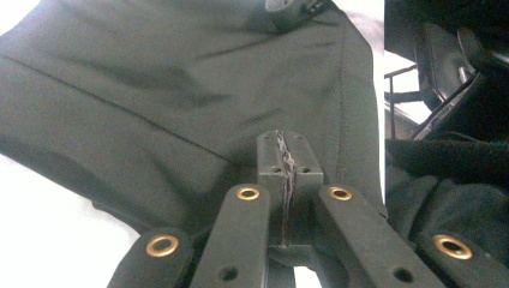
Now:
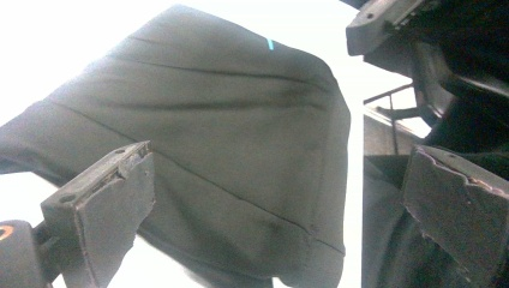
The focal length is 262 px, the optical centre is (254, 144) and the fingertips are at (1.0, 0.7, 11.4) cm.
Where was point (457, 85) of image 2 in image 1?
[489, 65]
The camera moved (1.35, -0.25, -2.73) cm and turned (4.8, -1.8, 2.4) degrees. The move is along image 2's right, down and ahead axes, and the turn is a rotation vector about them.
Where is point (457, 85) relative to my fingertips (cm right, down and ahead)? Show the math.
Match in image 1: (489, 65)
Lens distortion: small
Without the rotation = (489, 65) rotated by (-4.8, 1.8, -2.4) degrees = (495, 77)
Parallax in x = 495 − 457 = 38 px
Pixels from centre = 495 − 254 = 241 px
Depth = (focal length × move right − pixels from centre × move ahead) / parallax = (262 × 1.35 − 241 × (-2.73)) / 38 = (353.7 − (-657.93)) / 38 = 1011.63 / 38 = 26.6 cm
Right of the camera ≈ 20.9 cm
Down from the camera ≈ -6.0 cm
From the fingertips = (right, down, depth) − fingertips = (20.9, -6.0, 26.6) − (1.0, 0.7, 11.4) = (19.9, -6.7, 15.2) cm
Would the fingertips close on that exact spot? no
